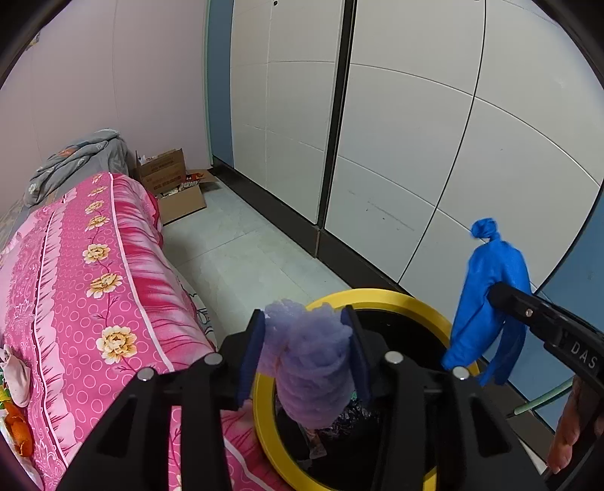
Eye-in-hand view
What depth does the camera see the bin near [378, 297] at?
289 millimeters.

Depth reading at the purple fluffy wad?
91 millimeters.

